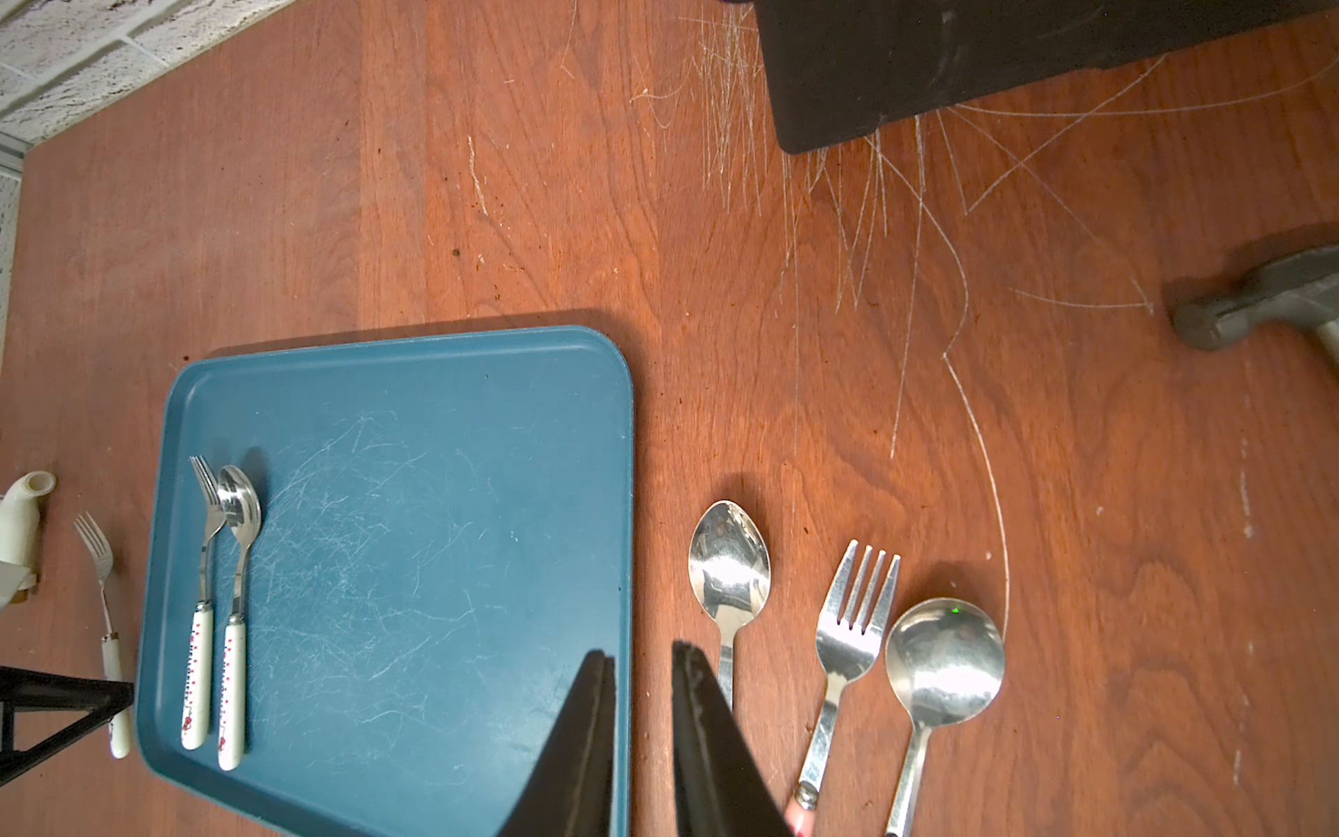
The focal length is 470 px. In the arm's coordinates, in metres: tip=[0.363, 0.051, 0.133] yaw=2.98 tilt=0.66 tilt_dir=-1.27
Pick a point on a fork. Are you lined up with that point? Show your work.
Fork: pixel (848, 640)
Spot straight below the gripper: (654, 680)
Offset right in the picture ≈ 0.042 m
Offset up in the picture ≈ -0.023 m (measured parallel to the ground, though from here the point appears above the landing spot)
Picture right, in the arm's axes = (cos(yaw), sin(yaw)) = (cos(2.98), sin(2.98)) = (-0.987, 0.161)
Picture up, in the arm's axes = (-sin(yaw), cos(yaw)) = (-0.161, -0.987)
Move = offset right × picture right + offset up × picture up = 0.042 × (-0.987, 0.161) + (-0.023) × (-0.161, -0.987) = (-0.038, 0.029) m
New position = tip + move = (0.363, 0.051) + (-0.038, 0.029) = (0.325, 0.080) m
Length of the move = √((-0.038)² + 0.029²) = 0.048 m
Lined up (within 0.02 m)? 0.048 ≥ 0.02, so no
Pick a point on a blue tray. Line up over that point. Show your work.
Blue tray: pixel (434, 460)
Spot straight below the gripper: (654, 680)
Offset right in the picture ≈ -0.174 m
Offset up in the picture ≈ 0.044 m
Picture right, in the arm's axes = (cos(yaw), sin(yaw)) = (cos(2.98), sin(2.98)) = (-0.987, 0.161)
Picture up, in the arm's axes = (-sin(yaw), cos(yaw)) = (-0.161, -0.987)
Move = offset right × picture right + offset up × picture up = -0.174 × (-0.987, 0.161) + 0.044 × (-0.161, -0.987) = (0.165, -0.071) m
New position = tip + move = (0.363, 0.051) + (0.165, -0.071) = (0.528, -0.020) m
Length of the move = √(0.165² + (-0.071)²) = 0.180 m
Lined up before the move (within 0.02 m)? 0.180 ≥ 0.02, so no
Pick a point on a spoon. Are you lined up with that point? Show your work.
Spoon: pixel (946, 646)
Spot straight below the gripper: (654, 680)
Offset right in the picture ≈ 0.074 m
Offset up in the picture ≈ -0.017 m (measured parallel to the ground, though from here the point appears above the landing spot)
Picture right, in the arm's axes = (cos(yaw), sin(yaw)) = (cos(2.98), sin(2.98)) = (-0.987, 0.161)
Picture up, in the arm's axes = (-sin(yaw), cos(yaw)) = (-0.161, -0.987)
Move = offset right × picture right + offset up × picture up = 0.074 × (-0.987, 0.161) + (-0.017) × (-0.161, -0.987) = (-0.070, 0.029) m
New position = tip + move = (0.363, 0.051) + (-0.070, 0.029) = (0.293, 0.080) m
Length of the move = √((-0.070)² + 0.029²) = 0.076 m
Lined up (within 0.02 m)? 0.076 ≥ 0.02, so no
